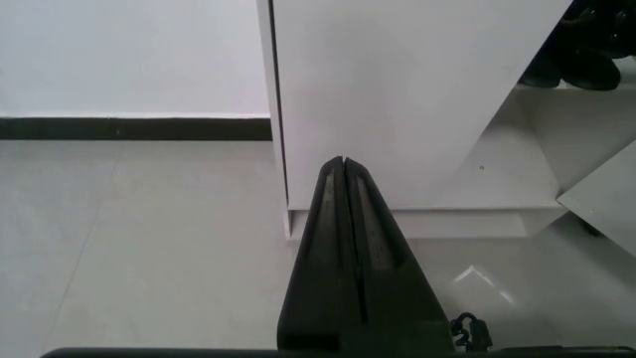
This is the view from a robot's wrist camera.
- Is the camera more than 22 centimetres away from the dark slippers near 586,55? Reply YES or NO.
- YES
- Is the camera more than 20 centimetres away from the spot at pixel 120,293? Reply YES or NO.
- YES
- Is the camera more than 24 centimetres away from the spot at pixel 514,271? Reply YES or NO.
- YES
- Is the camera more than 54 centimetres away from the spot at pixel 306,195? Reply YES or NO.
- NO
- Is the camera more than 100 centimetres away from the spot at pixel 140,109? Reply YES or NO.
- NO
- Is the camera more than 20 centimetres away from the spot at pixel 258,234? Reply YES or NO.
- YES
